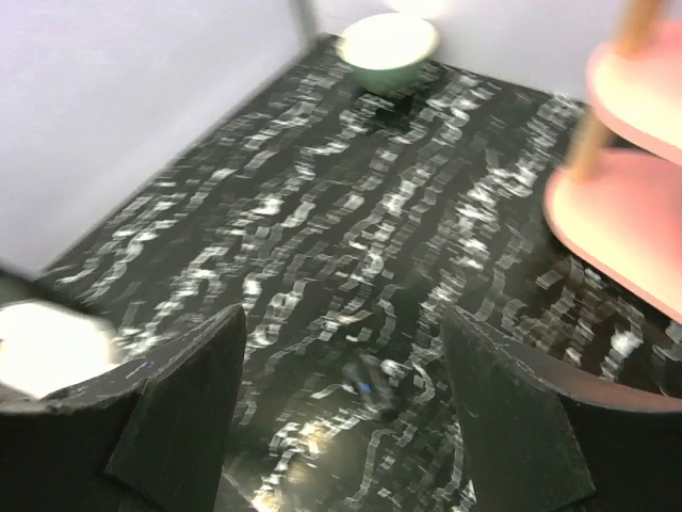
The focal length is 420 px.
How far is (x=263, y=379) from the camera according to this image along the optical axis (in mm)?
485

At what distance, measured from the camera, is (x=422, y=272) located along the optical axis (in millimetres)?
523

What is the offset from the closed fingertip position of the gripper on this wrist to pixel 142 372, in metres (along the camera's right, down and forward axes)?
(-0.041, 0.004, -0.062)

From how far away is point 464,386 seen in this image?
0.119 meters

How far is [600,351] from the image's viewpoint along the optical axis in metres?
0.432

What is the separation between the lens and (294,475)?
42.2 cm

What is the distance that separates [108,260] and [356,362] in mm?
426

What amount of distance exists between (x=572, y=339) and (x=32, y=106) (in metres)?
0.755

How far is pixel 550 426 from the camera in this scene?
0.069 metres

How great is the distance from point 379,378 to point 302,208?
28.1 centimetres

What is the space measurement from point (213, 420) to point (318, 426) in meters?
0.358

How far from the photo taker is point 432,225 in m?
0.559

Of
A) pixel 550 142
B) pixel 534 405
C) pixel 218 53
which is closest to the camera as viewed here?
pixel 534 405

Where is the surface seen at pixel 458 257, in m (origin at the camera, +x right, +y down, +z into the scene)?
(0.143, -0.004, 0.525)

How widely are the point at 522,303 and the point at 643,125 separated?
216 mm

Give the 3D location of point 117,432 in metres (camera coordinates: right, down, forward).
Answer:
(-0.037, 0.028, 0.067)

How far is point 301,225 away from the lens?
1.975 feet

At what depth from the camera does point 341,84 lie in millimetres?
772

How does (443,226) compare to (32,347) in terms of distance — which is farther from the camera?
(443,226)

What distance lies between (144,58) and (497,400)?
29.62 inches

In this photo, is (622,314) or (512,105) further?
(512,105)

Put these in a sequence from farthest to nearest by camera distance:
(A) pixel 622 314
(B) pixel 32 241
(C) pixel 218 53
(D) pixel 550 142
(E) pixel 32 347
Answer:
(C) pixel 218 53 → (B) pixel 32 241 → (D) pixel 550 142 → (A) pixel 622 314 → (E) pixel 32 347

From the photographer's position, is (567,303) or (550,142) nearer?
(567,303)

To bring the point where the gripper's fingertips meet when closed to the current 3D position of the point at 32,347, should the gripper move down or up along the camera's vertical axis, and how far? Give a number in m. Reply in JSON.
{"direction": "down", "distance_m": 0.020}

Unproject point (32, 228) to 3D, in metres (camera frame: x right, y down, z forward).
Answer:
(-0.491, -0.050, 0.648)

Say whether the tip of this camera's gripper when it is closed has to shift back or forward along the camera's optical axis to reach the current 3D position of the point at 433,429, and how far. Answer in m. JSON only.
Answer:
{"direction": "forward", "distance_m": 0.273}

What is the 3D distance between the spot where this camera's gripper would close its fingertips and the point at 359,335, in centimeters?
35.1
